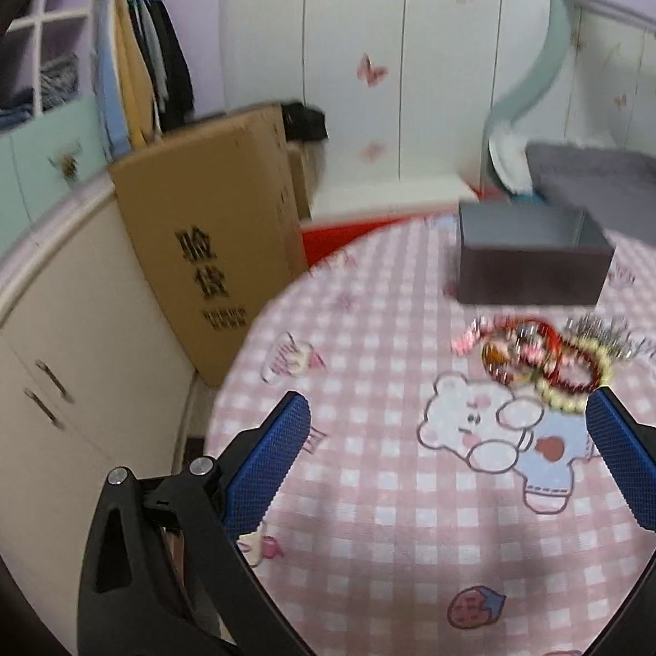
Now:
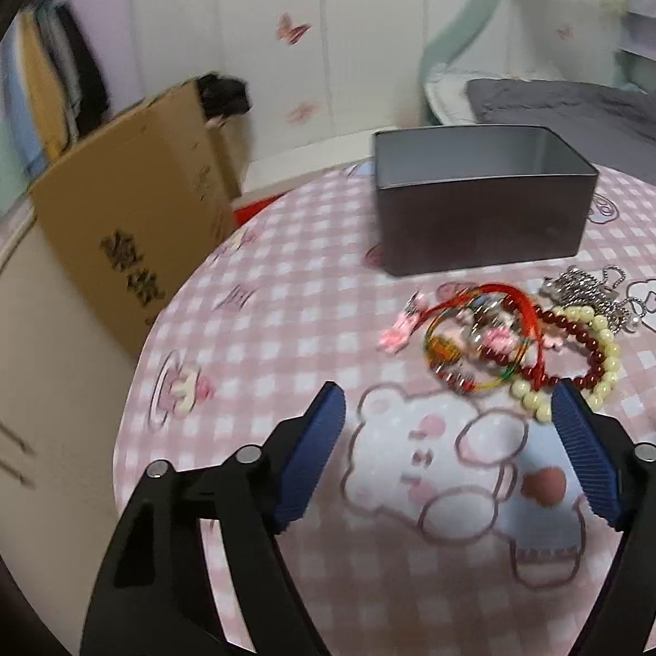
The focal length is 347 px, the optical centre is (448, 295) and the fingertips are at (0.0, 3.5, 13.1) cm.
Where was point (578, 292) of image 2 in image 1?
[591, 331]
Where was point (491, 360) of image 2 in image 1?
[525, 366]
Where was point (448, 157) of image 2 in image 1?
[513, 228]
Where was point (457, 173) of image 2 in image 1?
[519, 241]
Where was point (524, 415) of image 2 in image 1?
[542, 402]
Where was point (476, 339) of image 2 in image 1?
[517, 352]
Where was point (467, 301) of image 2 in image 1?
[513, 327]
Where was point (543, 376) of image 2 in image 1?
[557, 380]
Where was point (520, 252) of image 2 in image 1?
[553, 299]
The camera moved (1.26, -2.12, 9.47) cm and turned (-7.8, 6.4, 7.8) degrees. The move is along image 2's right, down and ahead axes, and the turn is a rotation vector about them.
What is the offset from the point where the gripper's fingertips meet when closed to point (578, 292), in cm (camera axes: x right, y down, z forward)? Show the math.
Same point in image 1: (591, 331)
Lens distortion: too large to triangulate
Depth by eye: about 20.6 cm
Right of the camera: about 8.1 cm
Down from the camera: about -0.2 cm
From the fingertips = (right, down, depth) - fingertips = (8.1, -0.2, 20.6) - (0.0, 3.5, 13.1) = (8.1, -3.7, 7.5) cm
Is that point where the fingertips would close? no
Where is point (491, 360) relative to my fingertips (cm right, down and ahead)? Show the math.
Same point in image 1: (525, 366)
Lens distortion: small
Without the rotation = (525, 366) rotated by (7.8, -6.4, -7.8) degrees = (490, 309)
Parallax in y = 309 - 360 = -51 px
Pixels from centre = 309 - 295 = 14 px
Depth = (focal length * move down - pixels from centre * move ahead) / parallax = (347 * (-2.12) - 14 * 9.47) / (-51) = (-735.64 - 132.58) / (-51) = -868.22 / (-51) = 17.0 cm
Right of the camera = (x - centre x) * depth / focal length = (491 - 448) * 17.0 / 347 = 2.1 cm
Down from the camera = (y - centre y) * depth / focal length = (360 - 295) * 17.0 / 347 = 3.2 cm
From the fingertips = (right, down, depth) - fingertips = (2.1, 3.2, 17.0) - (0.0, 3.5, 13.1) = (2.1, -0.3, 3.9) cm
Is that point where the fingertips would close? no
